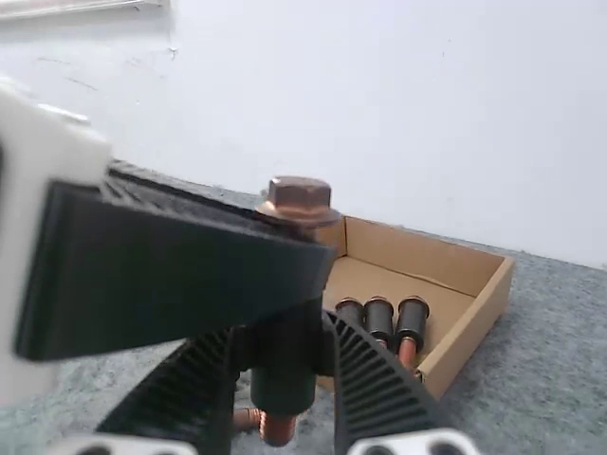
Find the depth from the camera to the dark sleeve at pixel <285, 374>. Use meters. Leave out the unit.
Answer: 0.115
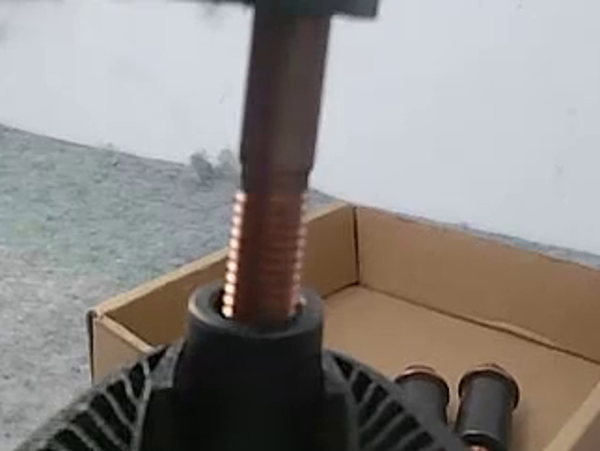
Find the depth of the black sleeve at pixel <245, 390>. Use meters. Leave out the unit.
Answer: 0.110
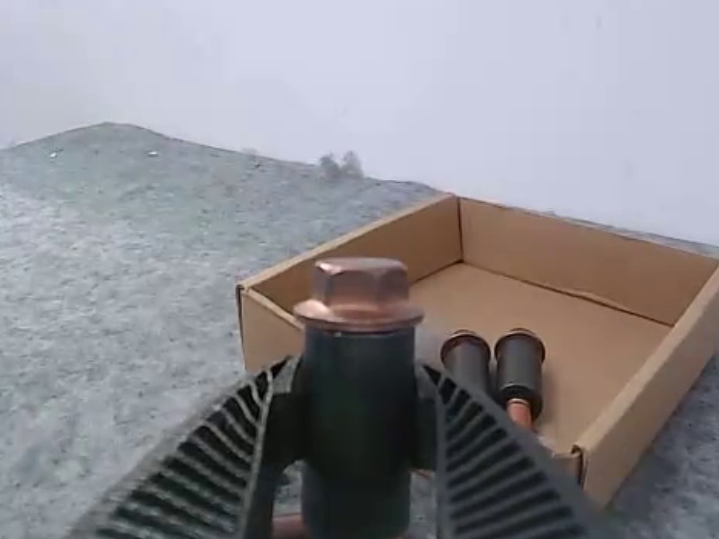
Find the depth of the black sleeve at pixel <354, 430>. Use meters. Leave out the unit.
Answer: 0.115
